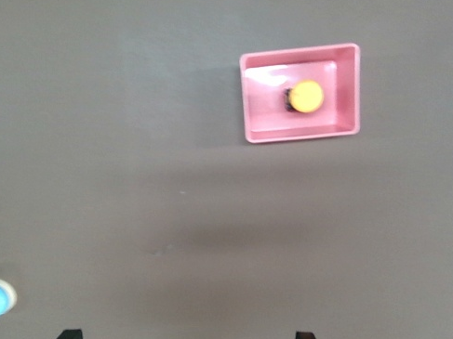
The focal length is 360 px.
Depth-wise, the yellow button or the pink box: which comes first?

yellow button

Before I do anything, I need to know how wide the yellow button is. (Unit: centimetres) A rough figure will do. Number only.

4

